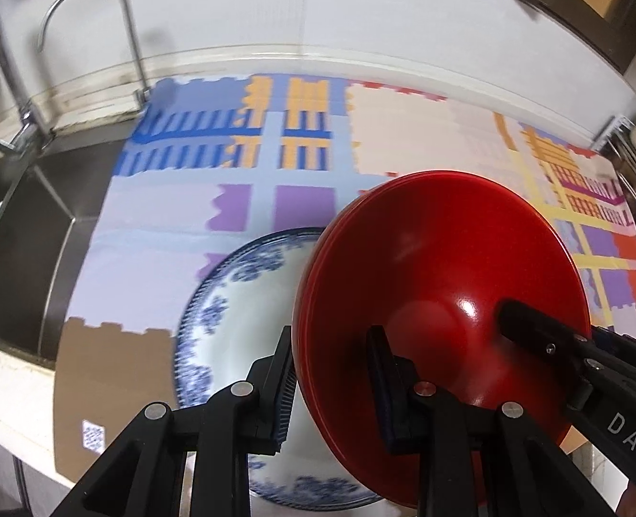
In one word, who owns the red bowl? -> Unknown
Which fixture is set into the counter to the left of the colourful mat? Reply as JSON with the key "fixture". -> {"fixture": "sink"}
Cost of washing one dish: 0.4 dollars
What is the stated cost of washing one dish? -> Washing one dish costs 0.4 dollars.
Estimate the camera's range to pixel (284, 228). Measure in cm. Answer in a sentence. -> It's 27.1 cm away.
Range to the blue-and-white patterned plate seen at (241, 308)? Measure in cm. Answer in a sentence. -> Its depth is about 20.9 cm.
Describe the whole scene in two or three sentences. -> A shiny red bowl is held by black grippers above a white plate with a blue floral rim. The plate rests on a colourful mat with purple, blue, orange and yellow shapes. A metal sink is on the left, and a white wall runs along the back.
